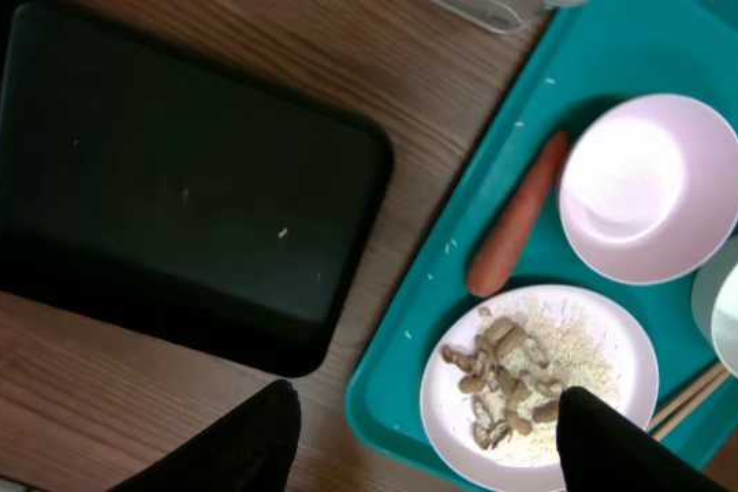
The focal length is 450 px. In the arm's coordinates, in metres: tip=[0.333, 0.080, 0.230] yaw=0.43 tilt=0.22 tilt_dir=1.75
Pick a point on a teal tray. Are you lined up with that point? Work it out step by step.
Teal tray: at (712, 49)
Where the gripper would land: (411, 214)
Offset right in the image ≈ 0.207 m
Offset up in the image ≈ 0.117 m
Image right, in the arm's axes = (cos(yaw), sin(yaw)) = (cos(0.43), sin(0.43)) = (0.909, 0.417)
Image up, in the arm's axes = (-sin(yaw), cos(yaw)) = (-0.417, 0.909)
Move = offset right * image right + offset up * image up = 0.207 * (0.909, 0.417) + 0.117 * (-0.417, 0.909) = (0.139, 0.193) m
Target = tip + move = (0.333, 0.080) + (0.139, 0.193) = (0.472, 0.273) m
Length of the move = sqrt(0.139^2 + 0.193^2) = 0.238 m
Lined up (within 0.02 m)? 0.238 >= 0.02, so no
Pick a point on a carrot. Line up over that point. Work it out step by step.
Carrot: at (494, 264)
Where the gripper would land: (411, 214)
Offset right in the image ≈ 0.058 m
Offset up in the image ≈ -0.030 m
Image right, in the arm's axes = (cos(yaw), sin(yaw)) = (cos(0.43), sin(0.43)) = (0.909, 0.417)
Image up, in the arm's axes = (-sin(yaw), cos(yaw)) = (-0.417, 0.909)
Move = offset right * image right + offset up * image up = 0.058 * (0.909, 0.417) + (-0.030) * (-0.417, 0.909) = (0.065, -0.003) m
Target = tip + move = (0.333, 0.080) + (0.065, -0.003) = (0.398, 0.077) m
Length of the move = sqrt(0.065^2 + (-0.003)^2) = 0.065 m
Lined up already (within 0.02 m)? 0.065 >= 0.02, so no
